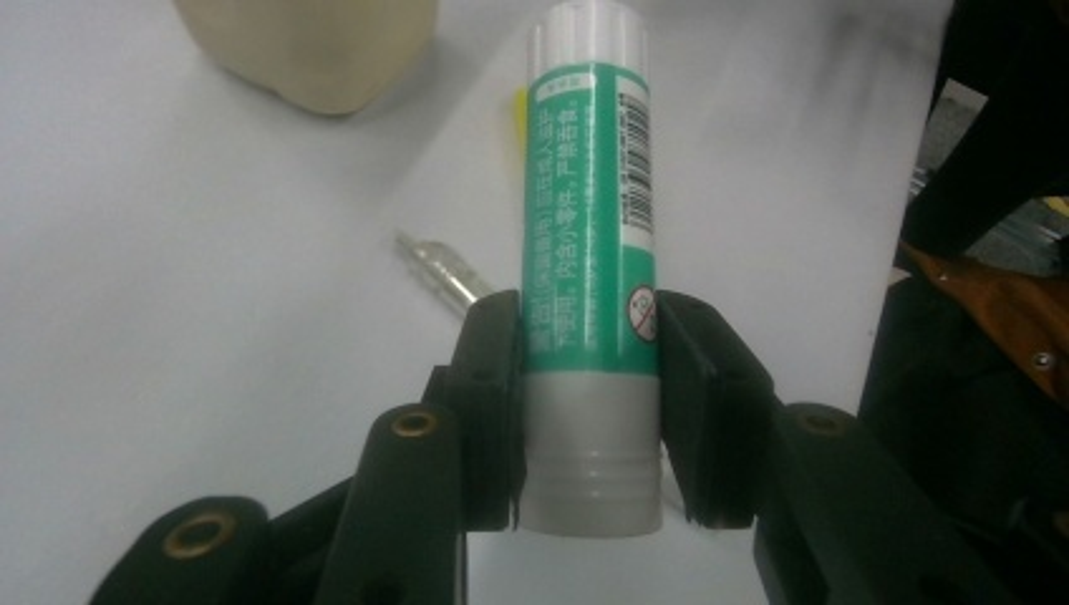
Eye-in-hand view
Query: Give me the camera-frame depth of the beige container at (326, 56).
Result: about 18.9 centimetres
